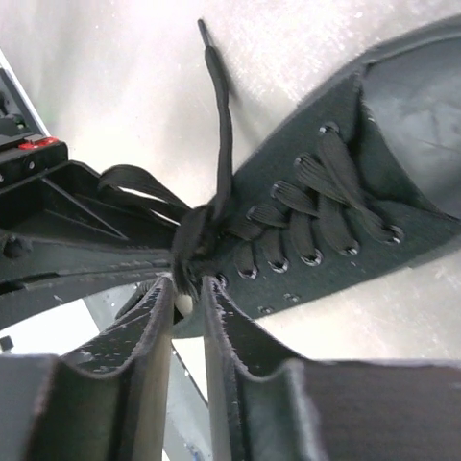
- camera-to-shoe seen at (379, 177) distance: 137 mm.
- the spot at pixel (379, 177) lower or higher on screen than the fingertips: Higher.
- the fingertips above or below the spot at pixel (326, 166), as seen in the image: Below.
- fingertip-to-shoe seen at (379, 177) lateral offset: Right 71 mm.
